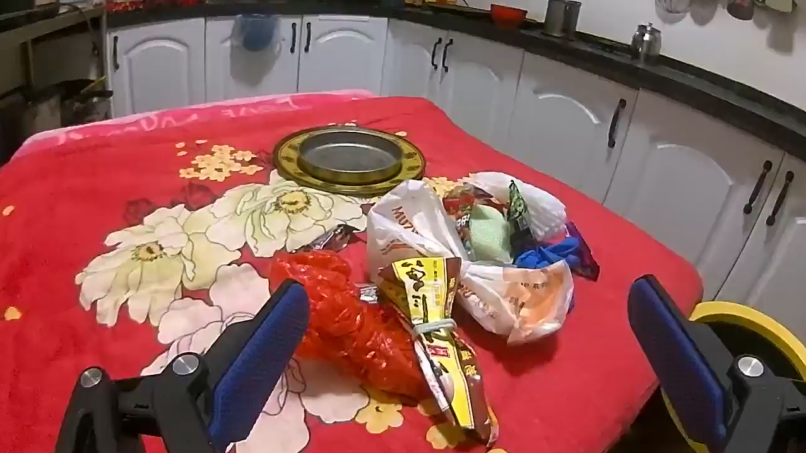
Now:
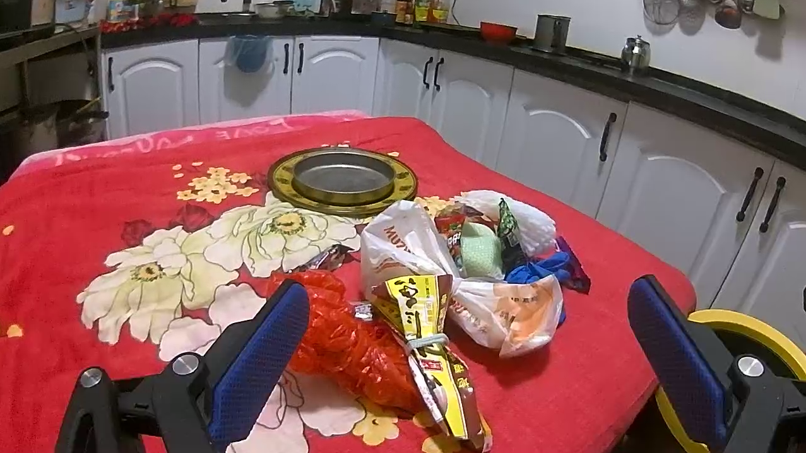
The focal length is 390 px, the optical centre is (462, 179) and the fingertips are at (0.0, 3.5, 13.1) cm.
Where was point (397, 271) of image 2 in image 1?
[405, 253]
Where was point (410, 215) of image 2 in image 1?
[418, 195]
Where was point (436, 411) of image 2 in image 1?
[442, 399]
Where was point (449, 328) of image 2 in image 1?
[456, 313]
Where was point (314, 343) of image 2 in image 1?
[317, 328]
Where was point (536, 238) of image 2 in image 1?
[546, 223]
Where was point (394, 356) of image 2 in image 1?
[399, 341]
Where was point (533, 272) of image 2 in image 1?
[543, 257]
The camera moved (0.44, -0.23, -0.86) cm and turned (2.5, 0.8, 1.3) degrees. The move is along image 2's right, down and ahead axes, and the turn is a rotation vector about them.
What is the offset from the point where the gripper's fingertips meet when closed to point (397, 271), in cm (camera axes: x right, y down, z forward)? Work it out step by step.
Same point in image 1: (405, 253)
Lens distortion: small
Corrected for the turn = (405, 253) rotated by (-2.5, -0.8, -1.3) degrees = (401, 272)
Shift in x = 401 - 397 = 4 px, too small to triangulate
Depth by eye ≈ 28.3 cm
Right of the camera ≈ -4.9 cm
Down from the camera ≈ 6.9 cm
Offset = (right, down, depth) - fingertips = (-4.9, 6.9, 28.3) - (0.0, 3.5, 13.1) = (-4.9, 3.4, 15.2) cm
Would the fingertips close on that exact spot? no
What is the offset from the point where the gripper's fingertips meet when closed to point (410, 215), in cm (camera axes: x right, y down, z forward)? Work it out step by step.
Same point in image 1: (418, 195)
Lens distortion: small
Corrected for the turn = (418, 195) rotated by (-2.5, -0.8, -1.3) degrees = (413, 213)
Shift in x = 413 - 410 = 3 px, too small to triangulate
Depth by eye ≈ 31.1 cm
Right of the camera = (x - centre x) * depth / focal length = (410 - 462) * 31.1 / 390 = -4.1 cm
Down from the camera = (y - centre y) * depth / focal length = (215 - 179) * 31.1 / 390 = 2.9 cm
Offset = (right, down, depth) - fingertips = (-4.1, 2.9, 31.1) - (0.0, 3.5, 13.1) = (-4.1, -0.6, 18.0) cm
Would the fingertips close on that exact spot? no
